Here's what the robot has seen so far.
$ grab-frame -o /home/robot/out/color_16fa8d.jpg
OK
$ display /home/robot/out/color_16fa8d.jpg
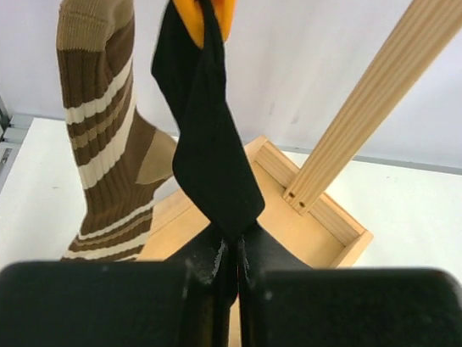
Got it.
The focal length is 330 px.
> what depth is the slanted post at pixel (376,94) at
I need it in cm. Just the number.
34.7
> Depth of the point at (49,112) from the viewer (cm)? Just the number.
54.2
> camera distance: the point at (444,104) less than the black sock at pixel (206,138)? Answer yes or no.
no
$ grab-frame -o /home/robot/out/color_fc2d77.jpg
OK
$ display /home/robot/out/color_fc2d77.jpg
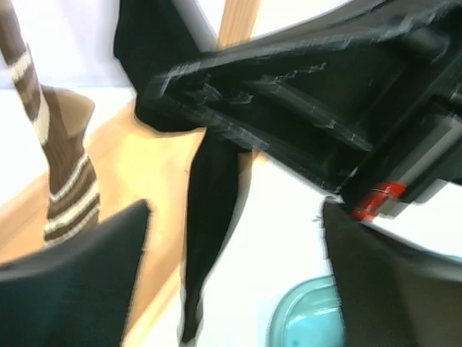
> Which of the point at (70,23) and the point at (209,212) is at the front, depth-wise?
point at (209,212)
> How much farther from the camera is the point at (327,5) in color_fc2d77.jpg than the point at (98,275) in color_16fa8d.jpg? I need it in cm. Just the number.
57.9
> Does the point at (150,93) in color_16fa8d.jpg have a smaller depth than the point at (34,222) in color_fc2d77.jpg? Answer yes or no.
no
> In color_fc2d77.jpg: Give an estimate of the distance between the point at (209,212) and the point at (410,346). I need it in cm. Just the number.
10.2
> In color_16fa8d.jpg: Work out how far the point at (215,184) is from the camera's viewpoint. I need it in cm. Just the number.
10.5
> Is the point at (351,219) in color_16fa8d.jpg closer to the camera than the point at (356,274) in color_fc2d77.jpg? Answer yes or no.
no
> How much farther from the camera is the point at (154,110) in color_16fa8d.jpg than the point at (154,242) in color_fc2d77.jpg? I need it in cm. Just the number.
8.2
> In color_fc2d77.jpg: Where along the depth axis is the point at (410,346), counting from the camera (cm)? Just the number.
7.5
